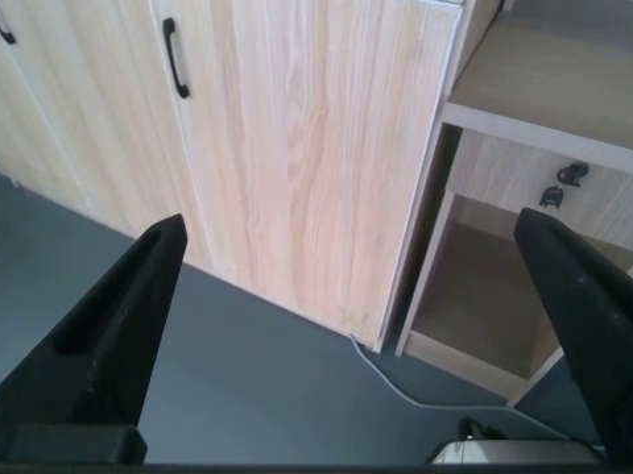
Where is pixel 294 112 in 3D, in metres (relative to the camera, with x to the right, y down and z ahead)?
(-0.032, -0.183, 0.640)

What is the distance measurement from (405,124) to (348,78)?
9.6 centimetres

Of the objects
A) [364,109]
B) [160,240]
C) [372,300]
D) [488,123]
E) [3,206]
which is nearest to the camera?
[160,240]

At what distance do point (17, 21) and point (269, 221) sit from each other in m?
0.570

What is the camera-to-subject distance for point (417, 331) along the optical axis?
3.207ft

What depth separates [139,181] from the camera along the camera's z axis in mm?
933

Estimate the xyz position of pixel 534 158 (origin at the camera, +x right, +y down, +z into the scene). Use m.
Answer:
(0.274, -0.098, 0.550)

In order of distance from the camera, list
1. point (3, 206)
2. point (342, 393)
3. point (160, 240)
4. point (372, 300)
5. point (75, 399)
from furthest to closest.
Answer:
1. point (3, 206)
2. point (342, 393)
3. point (372, 300)
4. point (160, 240)
5. point (75, 399)

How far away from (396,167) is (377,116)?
0.084 meters

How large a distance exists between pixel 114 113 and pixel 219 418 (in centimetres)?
66.7

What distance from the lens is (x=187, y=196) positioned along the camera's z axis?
89.5cm

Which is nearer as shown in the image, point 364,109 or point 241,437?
point 364,109

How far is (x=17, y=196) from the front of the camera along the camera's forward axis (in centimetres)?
126.6

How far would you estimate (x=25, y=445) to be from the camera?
0.063 metres

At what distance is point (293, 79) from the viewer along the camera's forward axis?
1.982 feet

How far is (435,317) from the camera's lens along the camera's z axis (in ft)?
3.262

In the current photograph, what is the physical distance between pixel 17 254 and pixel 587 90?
1.318 metres

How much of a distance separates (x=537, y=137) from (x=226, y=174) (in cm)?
50.8

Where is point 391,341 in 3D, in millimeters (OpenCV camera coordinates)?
(180, 255, 1052)

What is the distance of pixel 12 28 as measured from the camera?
776mm

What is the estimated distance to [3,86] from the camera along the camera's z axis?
913 mm

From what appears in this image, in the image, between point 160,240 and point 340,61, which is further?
point 340,61

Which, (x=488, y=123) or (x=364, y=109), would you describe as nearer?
(x=488, y=123)
